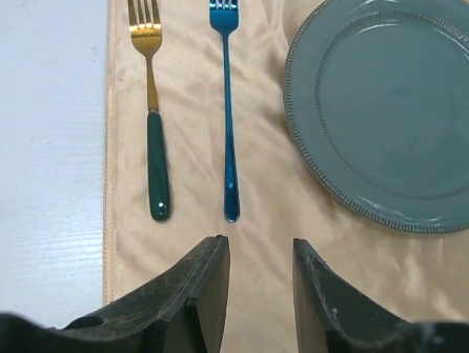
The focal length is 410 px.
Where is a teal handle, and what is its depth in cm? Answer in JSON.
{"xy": [157, 163], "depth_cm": 29.7}
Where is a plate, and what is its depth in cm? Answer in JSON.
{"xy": [409, 102], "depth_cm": 34.2}
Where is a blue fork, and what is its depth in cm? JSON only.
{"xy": [224, 20], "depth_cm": 33.6}
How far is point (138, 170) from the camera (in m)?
0.30
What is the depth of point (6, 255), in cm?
27.7
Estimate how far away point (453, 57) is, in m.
0.36
